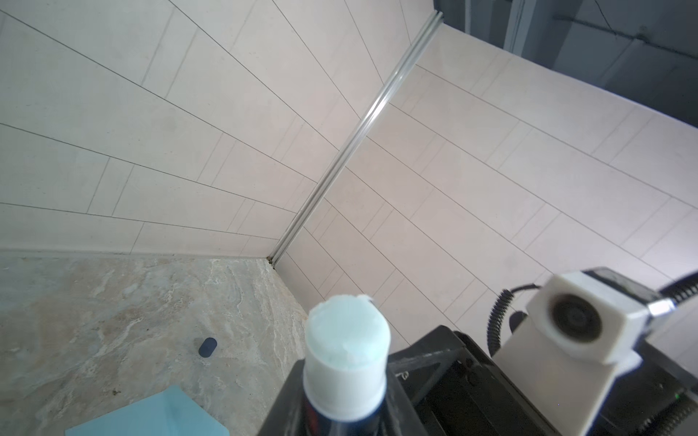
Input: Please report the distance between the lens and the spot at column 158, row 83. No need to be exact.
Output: 0.43 m
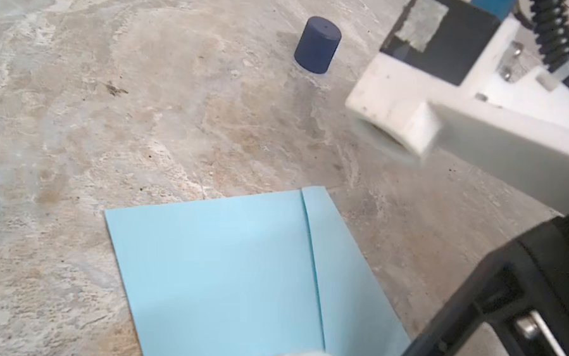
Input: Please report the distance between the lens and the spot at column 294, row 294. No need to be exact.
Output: 0.17 m
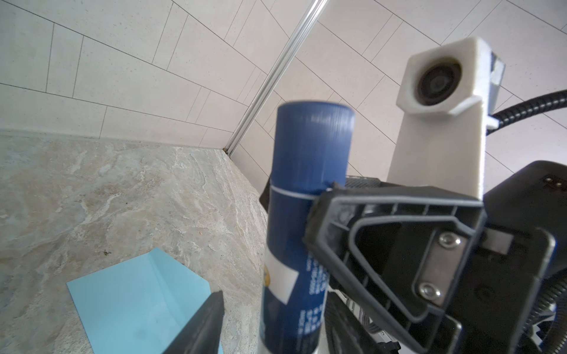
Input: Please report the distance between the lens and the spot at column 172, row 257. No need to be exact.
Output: 0.39 m
